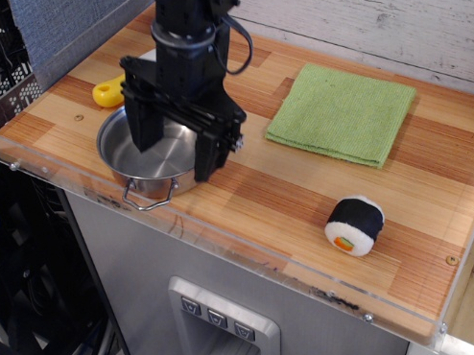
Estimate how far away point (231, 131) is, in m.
0.391
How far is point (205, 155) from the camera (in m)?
0.400
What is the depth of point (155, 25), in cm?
36.8
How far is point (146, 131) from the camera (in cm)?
43.5
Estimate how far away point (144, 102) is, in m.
0.416
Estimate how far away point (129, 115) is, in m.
0.423
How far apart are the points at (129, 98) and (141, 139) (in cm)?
3.6
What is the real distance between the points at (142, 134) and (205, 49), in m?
0.092
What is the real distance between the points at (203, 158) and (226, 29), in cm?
8.9
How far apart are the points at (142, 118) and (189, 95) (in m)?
0.055
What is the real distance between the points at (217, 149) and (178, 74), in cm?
5.7
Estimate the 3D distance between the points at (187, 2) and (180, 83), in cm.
5.8
